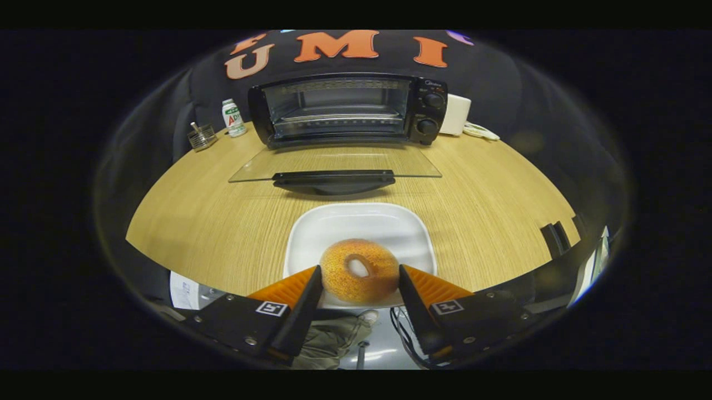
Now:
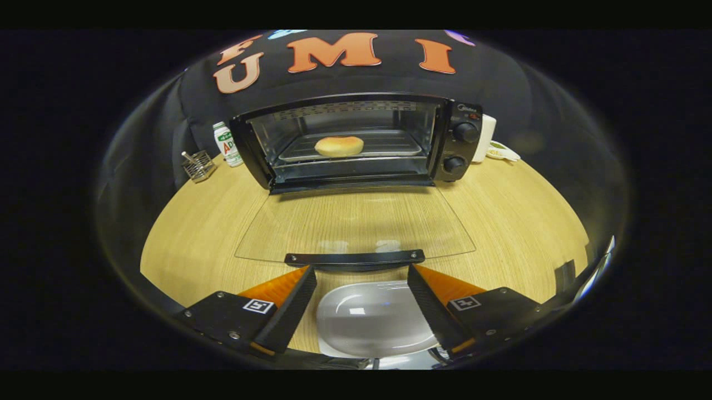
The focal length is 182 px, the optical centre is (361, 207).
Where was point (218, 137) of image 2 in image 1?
[225, 111]
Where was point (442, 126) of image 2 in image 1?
[413, 96]
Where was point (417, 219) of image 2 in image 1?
[392, 165]
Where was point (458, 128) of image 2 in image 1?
[426, 96]
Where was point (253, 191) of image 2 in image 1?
[254, 150]
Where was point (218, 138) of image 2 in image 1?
[225, 111]
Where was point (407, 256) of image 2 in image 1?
[379, 172]
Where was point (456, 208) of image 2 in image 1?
[430, 160]
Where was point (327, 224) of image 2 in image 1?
[315, 165]
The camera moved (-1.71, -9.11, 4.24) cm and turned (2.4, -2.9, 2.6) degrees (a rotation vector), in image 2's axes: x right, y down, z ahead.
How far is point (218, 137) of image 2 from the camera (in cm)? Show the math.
In image 1: (225, 111)
Lens distortion: too large to triangulate
Depth ≈ 38.7 cm
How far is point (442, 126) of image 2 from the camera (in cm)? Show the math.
In image 1: (413, 96)
Lens distortion: too large to triangulate
Depth ≈ 20.6 cm
